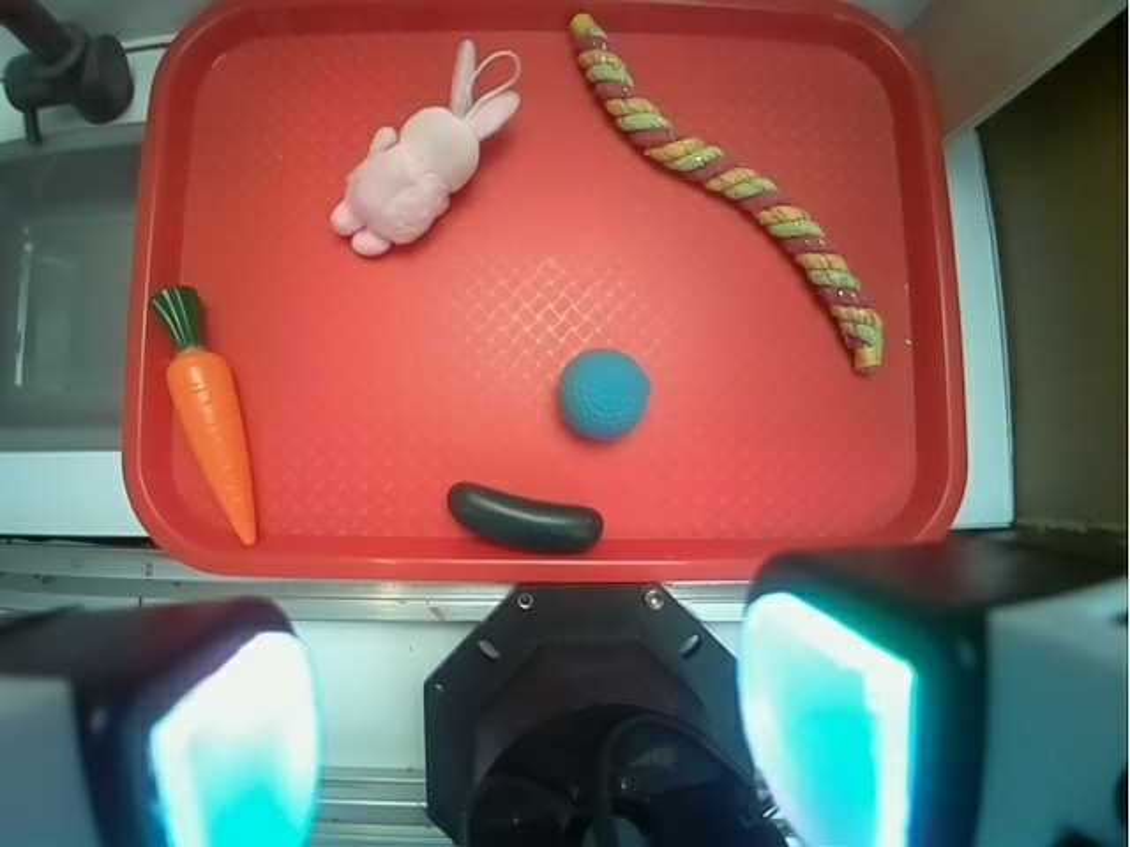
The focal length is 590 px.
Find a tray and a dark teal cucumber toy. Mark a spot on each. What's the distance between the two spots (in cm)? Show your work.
Tray: pixel (442, 353), depth ≈ 28.2 cm
Dark teal cucumber toy: pixel (525, 517), depth ≈ 26.1 cm
Difference across the image ≈ 8.6 cm
Depth difference = 28.2 − 26.1 = 2.1 cm
Distance = √(difference across the image² + depth difference²) = √(8.6² + 2.1²) = 8.9 cm
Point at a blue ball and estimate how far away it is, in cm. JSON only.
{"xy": [604, 394], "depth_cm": 24.6}
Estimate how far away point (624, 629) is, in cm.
26.3
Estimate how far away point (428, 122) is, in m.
0.249
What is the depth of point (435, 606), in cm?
27.8
